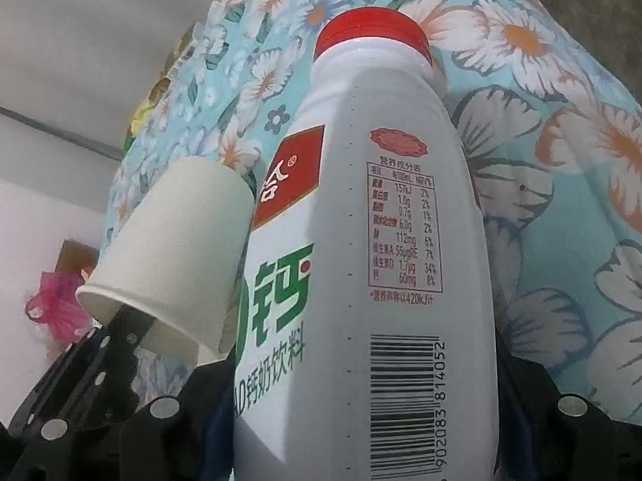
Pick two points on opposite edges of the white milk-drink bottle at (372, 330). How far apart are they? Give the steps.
True size ≈ 6.2 cm
Edges: (238, 330), (493, 330)
Size in the image = 493 - 238 = 255 px
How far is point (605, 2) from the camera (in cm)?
60.1
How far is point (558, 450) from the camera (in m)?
0.071
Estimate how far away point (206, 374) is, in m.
0.097
